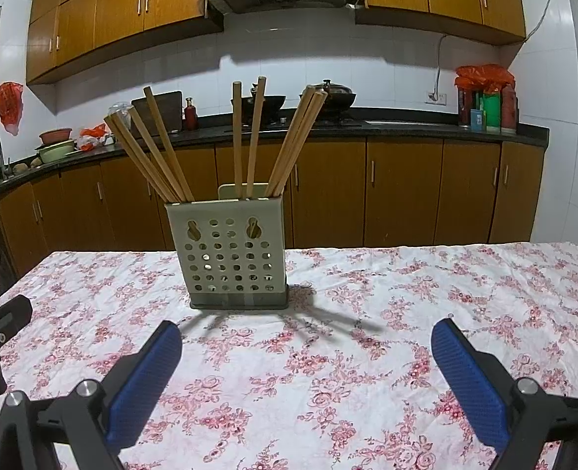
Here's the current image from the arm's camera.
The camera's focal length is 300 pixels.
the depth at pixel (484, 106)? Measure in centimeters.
Pixel (484, 106) sits about 157 cm away.
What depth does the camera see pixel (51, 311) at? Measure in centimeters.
Approximately 36 cm.
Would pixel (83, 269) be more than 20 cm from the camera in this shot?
Yes.
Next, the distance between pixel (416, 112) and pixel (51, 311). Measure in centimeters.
Around 214 cm, point to point.
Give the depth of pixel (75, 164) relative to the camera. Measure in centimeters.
Roughly 153 cm from the viewpoint.
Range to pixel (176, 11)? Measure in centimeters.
I'd say 134 cm.
